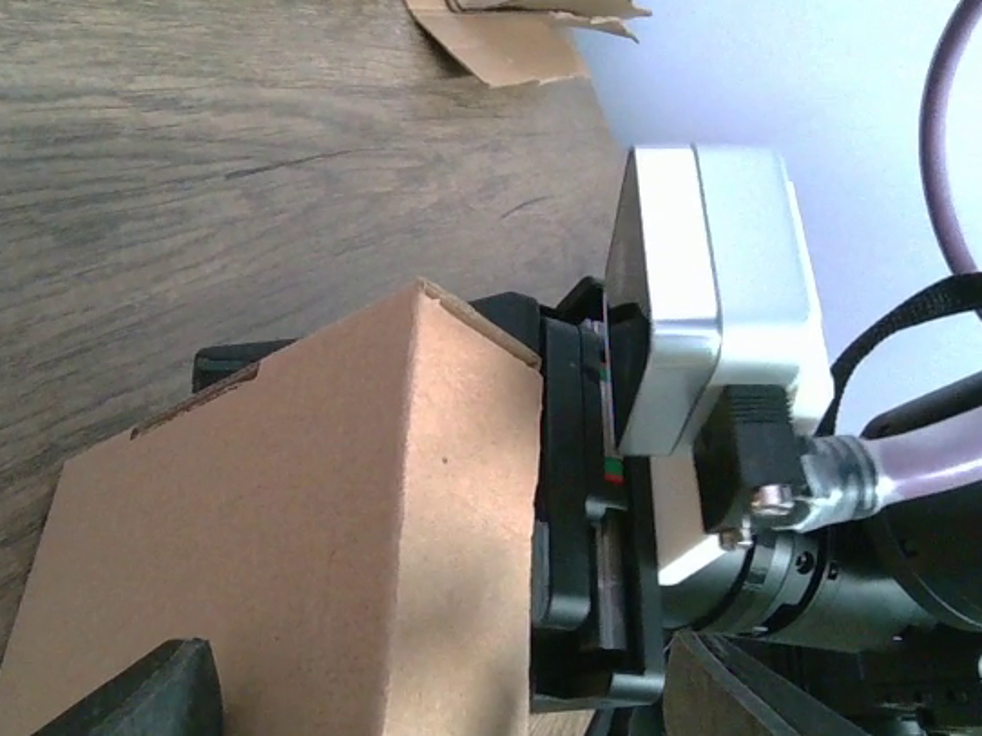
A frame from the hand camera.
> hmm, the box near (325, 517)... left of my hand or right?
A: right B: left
B: left
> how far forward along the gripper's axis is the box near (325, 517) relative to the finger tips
1.3 cm
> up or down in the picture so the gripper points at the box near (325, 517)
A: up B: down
A: up
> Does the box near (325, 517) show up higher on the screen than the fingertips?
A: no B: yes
B: yes
